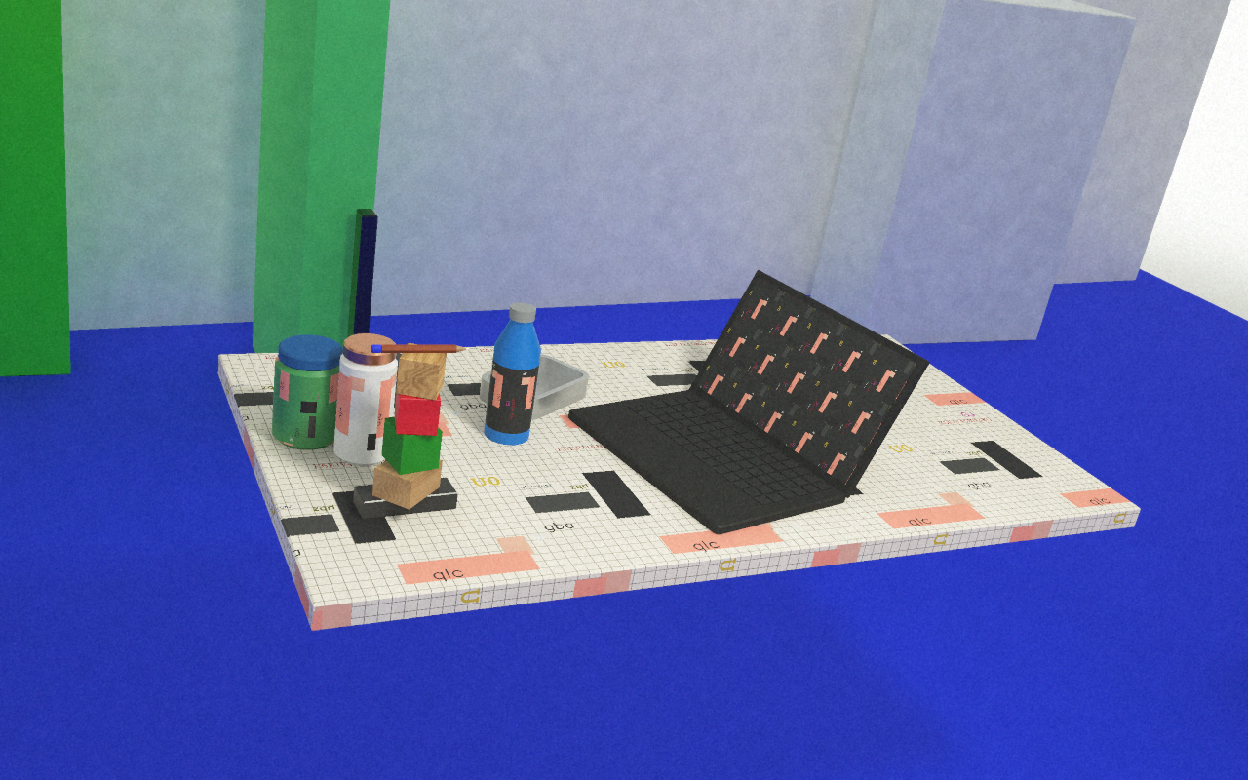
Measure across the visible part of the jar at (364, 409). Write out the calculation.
Physical size ≈ 14.6 cm
Edges: (361, 465), (370, 333)
Size in the image = √((370 − 361)² + (465 − 333)²) = 132 px
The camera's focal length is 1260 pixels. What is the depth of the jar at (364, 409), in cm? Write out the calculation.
Depth = focal length × physical size / size in the image = 1260 × 14.6 / 132 = 139.4 cm
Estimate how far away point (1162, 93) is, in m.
5.387
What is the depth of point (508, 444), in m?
1.488
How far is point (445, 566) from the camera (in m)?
1.234
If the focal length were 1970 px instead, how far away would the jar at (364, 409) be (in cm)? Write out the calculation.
Depth = focal length × physical size / size in the image = 1970 × 14.6 / 132 = 217.9 cm
